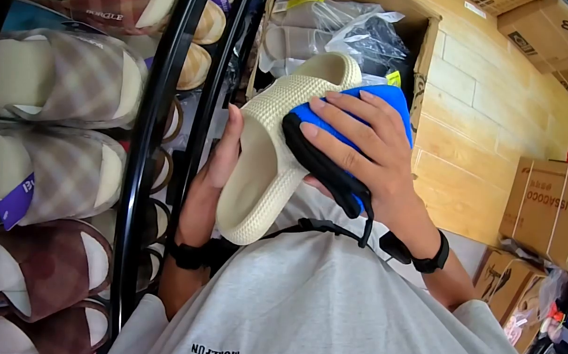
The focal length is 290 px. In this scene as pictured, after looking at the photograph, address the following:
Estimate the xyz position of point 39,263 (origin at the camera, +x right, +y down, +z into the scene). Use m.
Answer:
(-0.249, 0.084, 0.205)

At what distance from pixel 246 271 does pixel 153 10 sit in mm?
321

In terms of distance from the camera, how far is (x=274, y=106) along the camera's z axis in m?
0.268

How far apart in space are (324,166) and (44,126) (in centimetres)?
28.9

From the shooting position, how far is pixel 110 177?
286 millimetres

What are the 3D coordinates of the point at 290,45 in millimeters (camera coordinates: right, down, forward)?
(21, -349, 706)

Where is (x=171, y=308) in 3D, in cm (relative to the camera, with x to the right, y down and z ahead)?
(-16.5, 19.2, 36.9)

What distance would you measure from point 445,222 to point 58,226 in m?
1.854

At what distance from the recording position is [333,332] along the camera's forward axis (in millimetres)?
230

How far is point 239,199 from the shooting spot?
33.4cm

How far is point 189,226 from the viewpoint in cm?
36.4

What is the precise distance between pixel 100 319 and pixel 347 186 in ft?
1.217

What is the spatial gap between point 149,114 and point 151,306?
0.235 meters

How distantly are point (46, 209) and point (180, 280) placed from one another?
223mm

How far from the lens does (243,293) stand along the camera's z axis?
279 millimetres

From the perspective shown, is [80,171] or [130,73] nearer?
[80,171]

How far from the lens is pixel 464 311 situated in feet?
1.071

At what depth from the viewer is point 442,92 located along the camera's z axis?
5.041 feet

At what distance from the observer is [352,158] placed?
0.242 metres
